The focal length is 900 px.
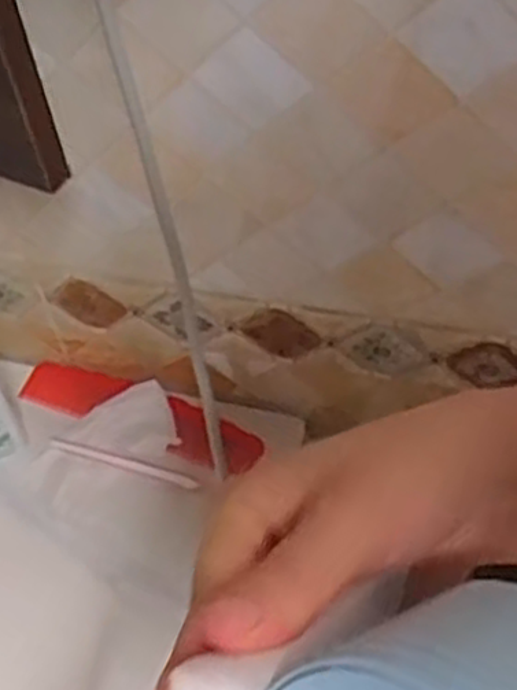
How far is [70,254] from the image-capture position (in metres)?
0.645

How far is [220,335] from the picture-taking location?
678 mm

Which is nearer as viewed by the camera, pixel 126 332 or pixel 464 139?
pixel 464 139

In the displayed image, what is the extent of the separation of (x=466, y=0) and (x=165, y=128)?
0.632ft

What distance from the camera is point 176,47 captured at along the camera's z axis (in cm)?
48.1

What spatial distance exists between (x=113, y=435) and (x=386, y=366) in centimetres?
21.4

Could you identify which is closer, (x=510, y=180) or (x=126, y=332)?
(x=510, y=180)

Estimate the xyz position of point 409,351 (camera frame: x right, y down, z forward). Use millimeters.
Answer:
(106, 4, 634)

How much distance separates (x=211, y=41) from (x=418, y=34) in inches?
4.37

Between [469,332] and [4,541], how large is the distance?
41.1 cm

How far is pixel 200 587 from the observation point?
249 mm

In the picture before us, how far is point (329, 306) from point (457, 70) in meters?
0.210

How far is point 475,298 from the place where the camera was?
0.572 m

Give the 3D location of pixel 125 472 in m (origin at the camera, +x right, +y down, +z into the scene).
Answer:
(-0.098, 0.093, 0.685)

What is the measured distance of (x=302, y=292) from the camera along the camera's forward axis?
613mm

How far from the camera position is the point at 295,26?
0.452 meters

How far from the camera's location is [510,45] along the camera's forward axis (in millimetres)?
428

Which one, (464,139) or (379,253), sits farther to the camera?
(379,253)

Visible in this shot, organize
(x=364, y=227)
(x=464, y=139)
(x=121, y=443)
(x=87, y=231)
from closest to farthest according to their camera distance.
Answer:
(x=464, y=139) < (x=364, y=227) < (x=87, y=231) < (x=121, y=443)

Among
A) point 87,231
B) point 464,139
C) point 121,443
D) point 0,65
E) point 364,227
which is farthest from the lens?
point 121,443

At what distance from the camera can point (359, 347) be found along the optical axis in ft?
2.110

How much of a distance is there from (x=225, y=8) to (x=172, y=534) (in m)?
0.370

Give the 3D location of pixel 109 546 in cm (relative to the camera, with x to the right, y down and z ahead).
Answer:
(-10.6, 14.2, 66.1)
